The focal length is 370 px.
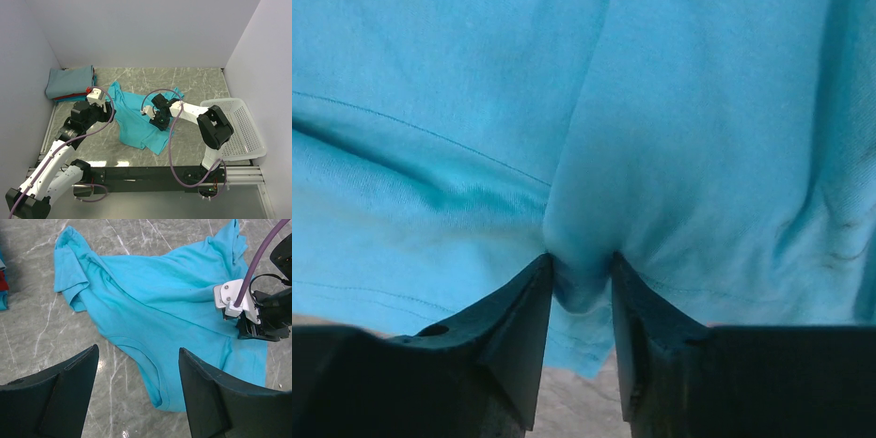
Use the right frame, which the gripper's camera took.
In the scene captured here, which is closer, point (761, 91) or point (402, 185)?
point (761, 91)

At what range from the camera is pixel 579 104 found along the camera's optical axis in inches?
4.52

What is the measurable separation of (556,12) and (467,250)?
0.313 feet

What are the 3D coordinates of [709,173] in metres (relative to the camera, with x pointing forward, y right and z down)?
(0.123, 0.042, -0.015)

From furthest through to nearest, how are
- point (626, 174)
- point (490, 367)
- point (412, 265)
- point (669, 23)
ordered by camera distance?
point (412, 265) → point (626, 174) → point (669, 23) → point (490, 367)

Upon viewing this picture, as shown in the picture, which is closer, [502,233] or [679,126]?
[679,126]

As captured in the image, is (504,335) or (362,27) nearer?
(504,335)

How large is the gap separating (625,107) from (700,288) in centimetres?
8.3

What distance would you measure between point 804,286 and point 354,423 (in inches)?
6.31

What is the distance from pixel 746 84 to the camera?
0.109m

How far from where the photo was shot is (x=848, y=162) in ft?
0.376

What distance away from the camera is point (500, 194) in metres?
0.134

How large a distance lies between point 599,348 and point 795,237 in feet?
0.338

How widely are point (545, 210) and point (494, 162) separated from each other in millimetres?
25

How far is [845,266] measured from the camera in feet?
0.457

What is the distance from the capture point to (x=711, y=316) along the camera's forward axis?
0.163 meters

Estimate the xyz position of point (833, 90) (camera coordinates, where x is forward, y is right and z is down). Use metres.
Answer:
(0.108, 0.075, -0.039)

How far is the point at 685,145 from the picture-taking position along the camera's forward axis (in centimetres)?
11.9

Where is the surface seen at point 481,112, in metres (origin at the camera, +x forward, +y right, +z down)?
(0.117, -0.032, -0.034)

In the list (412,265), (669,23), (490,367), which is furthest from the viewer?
(412,265)

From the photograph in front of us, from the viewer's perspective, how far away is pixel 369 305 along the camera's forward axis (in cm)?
17.4

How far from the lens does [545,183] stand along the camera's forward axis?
0.428 ft

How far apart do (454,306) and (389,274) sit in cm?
3.2
